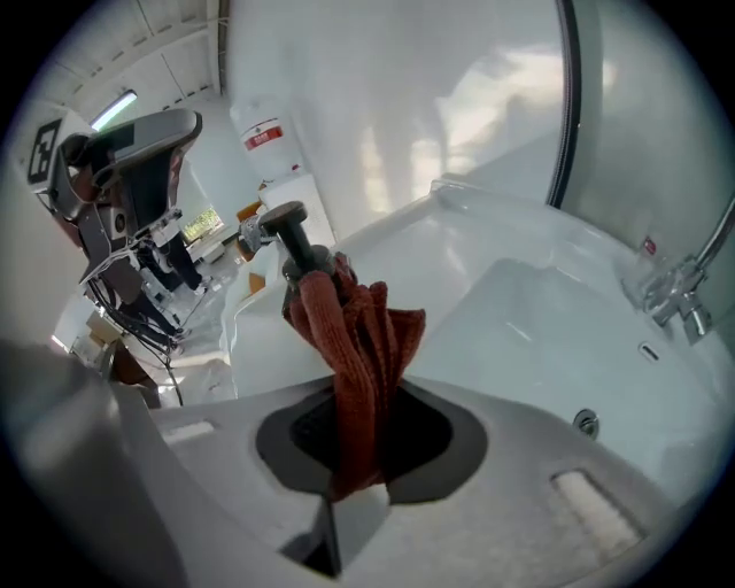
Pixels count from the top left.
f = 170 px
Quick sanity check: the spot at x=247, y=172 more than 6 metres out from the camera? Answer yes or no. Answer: No
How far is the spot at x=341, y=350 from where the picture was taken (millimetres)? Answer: About 80 millimetres
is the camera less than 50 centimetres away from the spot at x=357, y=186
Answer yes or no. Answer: No
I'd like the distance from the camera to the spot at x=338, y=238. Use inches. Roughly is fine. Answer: About 44 inches
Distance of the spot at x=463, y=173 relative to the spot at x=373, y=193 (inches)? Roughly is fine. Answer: About 14 inches
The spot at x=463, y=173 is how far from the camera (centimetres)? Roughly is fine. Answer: About 32 centimetres
